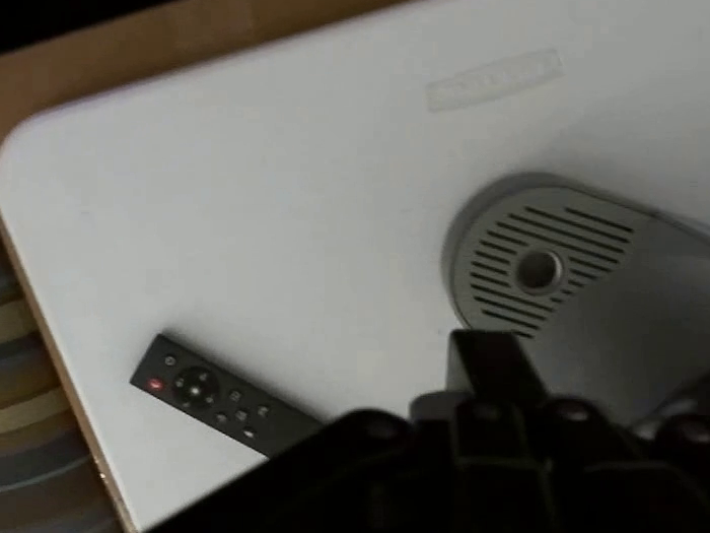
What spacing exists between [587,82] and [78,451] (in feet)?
1.462

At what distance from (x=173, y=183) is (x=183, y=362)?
11.2 centimetres

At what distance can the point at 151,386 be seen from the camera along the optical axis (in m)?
0.468

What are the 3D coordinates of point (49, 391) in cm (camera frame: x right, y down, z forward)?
(-22.7, 9.3, 55.0)

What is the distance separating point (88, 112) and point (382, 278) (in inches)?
7.88

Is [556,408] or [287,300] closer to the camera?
[556,408]

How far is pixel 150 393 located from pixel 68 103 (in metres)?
0.183

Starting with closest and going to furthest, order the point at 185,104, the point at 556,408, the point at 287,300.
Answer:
the point at 556,408, the point at 185,104, the point at 287,300

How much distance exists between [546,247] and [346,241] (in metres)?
0.121

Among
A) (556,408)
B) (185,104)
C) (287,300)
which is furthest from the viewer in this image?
(287,300)

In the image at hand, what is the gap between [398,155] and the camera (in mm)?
448

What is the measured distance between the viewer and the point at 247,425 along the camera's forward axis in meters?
0.478

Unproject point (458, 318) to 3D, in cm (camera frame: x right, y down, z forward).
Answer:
(6.6, 3.3, 47.3)

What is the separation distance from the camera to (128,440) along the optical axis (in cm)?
49.3

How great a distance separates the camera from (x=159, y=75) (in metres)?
0.439

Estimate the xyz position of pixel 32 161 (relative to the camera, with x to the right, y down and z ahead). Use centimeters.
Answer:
(-19.1, -6.2, 44.4)

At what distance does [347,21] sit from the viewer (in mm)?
432

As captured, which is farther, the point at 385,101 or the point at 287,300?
the point at 287,300

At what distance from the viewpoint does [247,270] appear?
1.520 ft

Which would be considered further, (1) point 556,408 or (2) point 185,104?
(2) point 185,104

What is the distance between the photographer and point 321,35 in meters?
0.430

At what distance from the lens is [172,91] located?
43.4cm

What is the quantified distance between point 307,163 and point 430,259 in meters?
0.096
